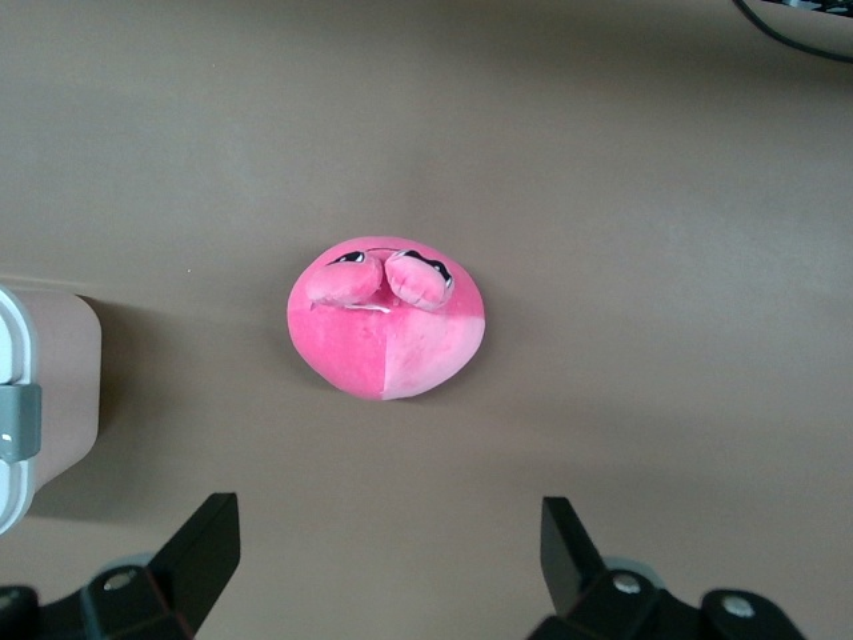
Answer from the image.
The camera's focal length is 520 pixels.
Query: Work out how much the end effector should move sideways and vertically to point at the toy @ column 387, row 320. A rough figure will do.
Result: 22 mm to the left and 30 mm up
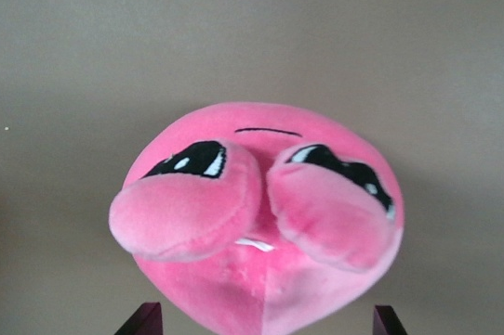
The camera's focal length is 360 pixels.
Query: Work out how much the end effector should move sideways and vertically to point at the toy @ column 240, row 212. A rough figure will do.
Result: 9 mm to the left and 54 mm up
